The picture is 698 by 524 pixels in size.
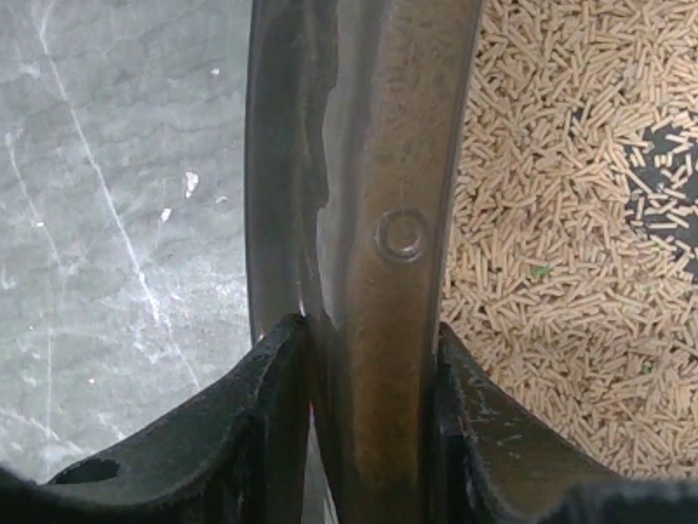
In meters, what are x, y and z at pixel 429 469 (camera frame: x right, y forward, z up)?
(0.013, 0.117, -0.032)

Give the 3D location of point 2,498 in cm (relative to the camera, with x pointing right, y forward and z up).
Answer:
(-1.7, 3.9, -1.2)

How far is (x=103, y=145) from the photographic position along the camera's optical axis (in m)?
0.222

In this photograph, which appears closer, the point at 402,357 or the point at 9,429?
the point at 402,357

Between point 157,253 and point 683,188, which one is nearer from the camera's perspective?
point 683,188

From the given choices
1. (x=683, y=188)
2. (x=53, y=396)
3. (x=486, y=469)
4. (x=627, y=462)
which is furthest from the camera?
(x=53, y=396)

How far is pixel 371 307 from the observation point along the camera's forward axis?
0.109m

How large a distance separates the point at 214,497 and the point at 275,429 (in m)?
0.029

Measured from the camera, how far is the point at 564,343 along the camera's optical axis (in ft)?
0.717

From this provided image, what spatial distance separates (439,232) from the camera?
4.18 inches

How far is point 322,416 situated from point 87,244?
0.133 m

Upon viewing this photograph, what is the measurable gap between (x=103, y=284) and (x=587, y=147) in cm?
15.0

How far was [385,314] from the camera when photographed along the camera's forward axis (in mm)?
109

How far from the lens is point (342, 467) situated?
119 mm

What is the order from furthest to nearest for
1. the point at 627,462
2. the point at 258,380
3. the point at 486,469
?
the point at 627,462, the point at 258,380, the point at 486,469

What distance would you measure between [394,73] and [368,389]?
0.151 feet

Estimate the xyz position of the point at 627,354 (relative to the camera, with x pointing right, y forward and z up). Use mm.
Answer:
(84, 221, -28)

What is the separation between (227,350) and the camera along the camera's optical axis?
0.799ft

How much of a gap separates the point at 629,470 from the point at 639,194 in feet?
0.294

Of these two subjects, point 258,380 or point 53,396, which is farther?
point 53,396

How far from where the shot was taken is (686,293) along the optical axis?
0.704 feet

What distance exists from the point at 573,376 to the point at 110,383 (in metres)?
0.147

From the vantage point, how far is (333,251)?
0.112m
